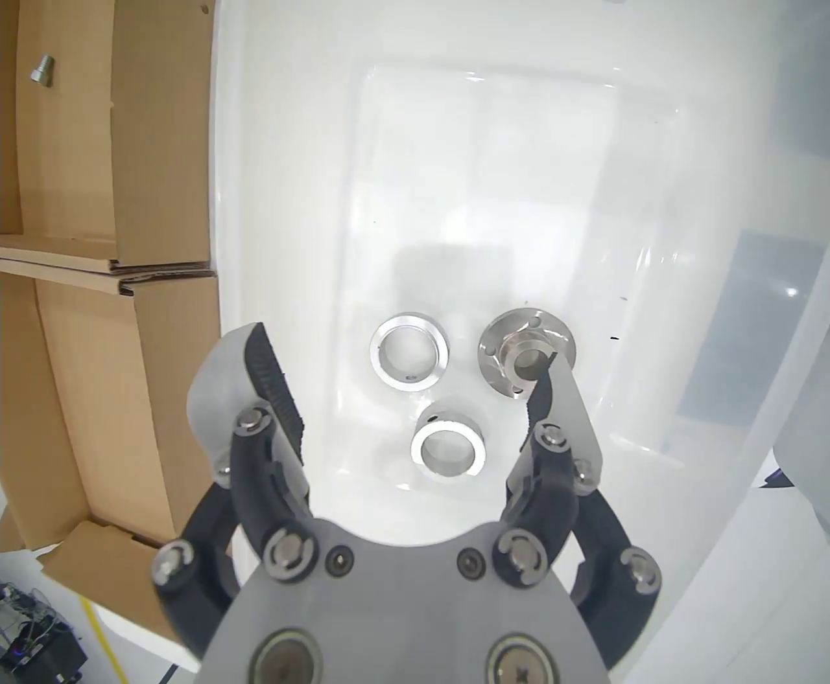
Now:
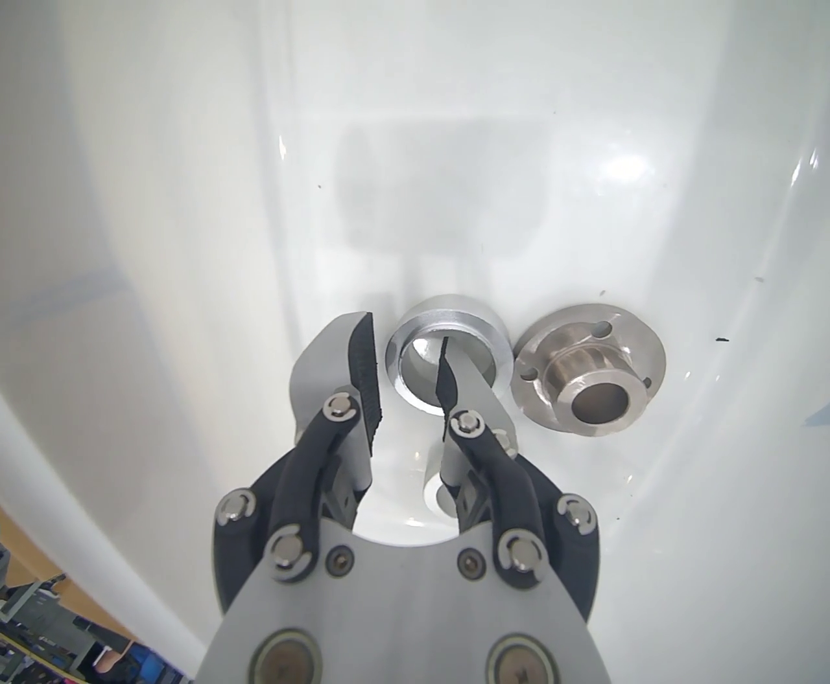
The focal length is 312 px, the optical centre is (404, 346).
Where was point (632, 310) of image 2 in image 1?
[552, 312]
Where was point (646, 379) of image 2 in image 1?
[566, 360]
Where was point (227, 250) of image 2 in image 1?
[303, 257]
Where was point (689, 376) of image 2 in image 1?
[597, 363]
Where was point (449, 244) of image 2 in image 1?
[443, 265]
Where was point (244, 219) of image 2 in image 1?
[320, 239]
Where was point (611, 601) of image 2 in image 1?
hidden
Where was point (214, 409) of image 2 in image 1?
hidden
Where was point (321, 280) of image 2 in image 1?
[362, 281]
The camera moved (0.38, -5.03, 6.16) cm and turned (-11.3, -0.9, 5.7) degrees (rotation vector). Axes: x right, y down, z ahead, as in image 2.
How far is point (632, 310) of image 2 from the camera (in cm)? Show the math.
In image 1: (552, 312)
Lens distortion: small
With the camera's turn undone = (552, 312) rotated by (11.3, 0.9, -5.7) degrees = (558, 231)
Parallax in y = 231 - 310 = -79 px
Pixels from centre = 231 - 346 = -115 px
Depth = (focal length * move down - pixels from centre * move ahead) / parallax = (312 * (-5.03) - (-115) * 6.16) / (-79) = (-1569.36 - (-708.4)) / (-79) = -860.96 / (-79) = 10.9 cm
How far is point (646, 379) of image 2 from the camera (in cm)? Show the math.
In image 1: (566, 360)
Lens distortion: too large to triangulate
Depth by eye ~ 11.7 cm
